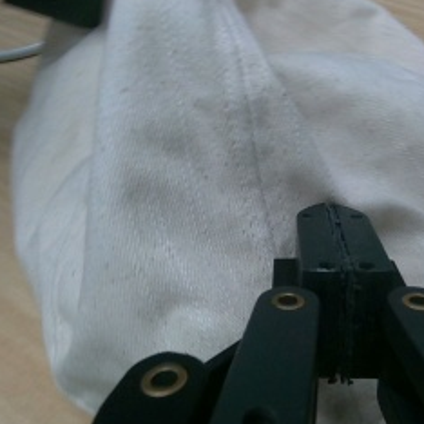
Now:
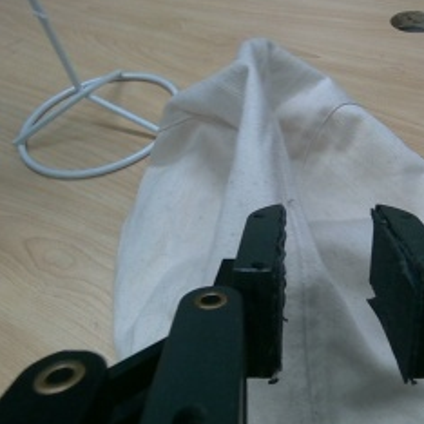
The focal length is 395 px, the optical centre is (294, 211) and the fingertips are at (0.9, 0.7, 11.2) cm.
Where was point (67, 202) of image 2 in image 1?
out of view
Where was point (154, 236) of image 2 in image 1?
[62, 124]
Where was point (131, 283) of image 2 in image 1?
[32, 181]
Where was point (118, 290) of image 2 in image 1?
[17, 192]
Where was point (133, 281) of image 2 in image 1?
[34, 179]
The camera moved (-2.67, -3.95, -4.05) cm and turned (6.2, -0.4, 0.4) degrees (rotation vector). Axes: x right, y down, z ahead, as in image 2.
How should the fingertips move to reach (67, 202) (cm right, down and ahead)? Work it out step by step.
In image 1: out of view, so can't triangulate
Depth ≈ 27.8 cm
Right of the camera = (x - centre x) · depth / focal length = (67 - 294) · 27.8 / 395 = -16.0 cm
Down from the camera = (y - centre y) · depth / focal length = (202 - 211) · 27.8 / 395 = -0.6 cm
From the fingertips = (right, down, depth) - fingertips = (-16.0, -0.6, 27.8) - (0.9, 0.7, 11.2) = (-16.9, -1.3, 16.6) cm
Between the fingers? no
